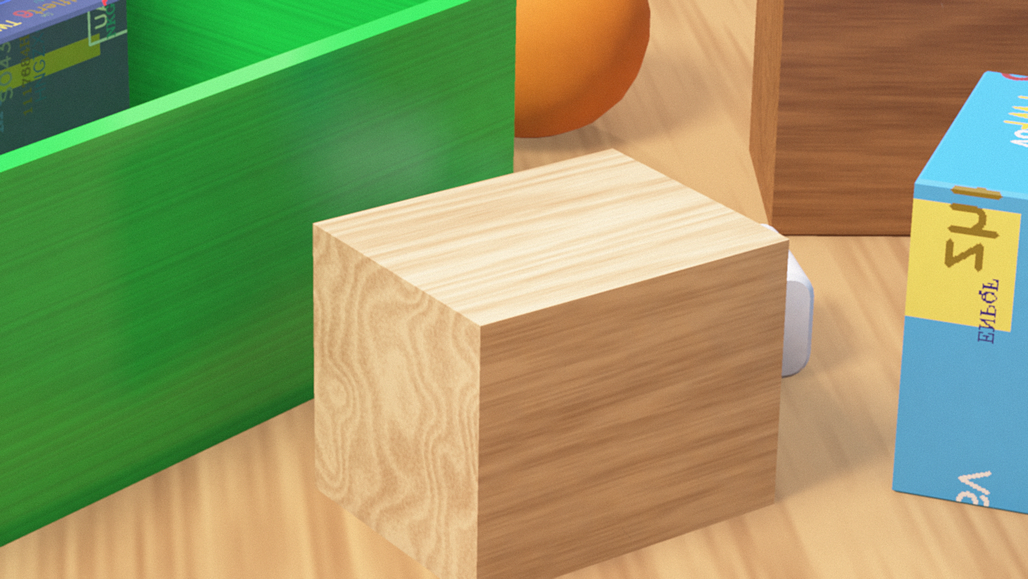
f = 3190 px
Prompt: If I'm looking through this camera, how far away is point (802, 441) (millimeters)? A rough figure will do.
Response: 650 mm

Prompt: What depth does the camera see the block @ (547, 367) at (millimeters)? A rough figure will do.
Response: 577 mm

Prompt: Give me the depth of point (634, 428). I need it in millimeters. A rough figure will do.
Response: 595 mm

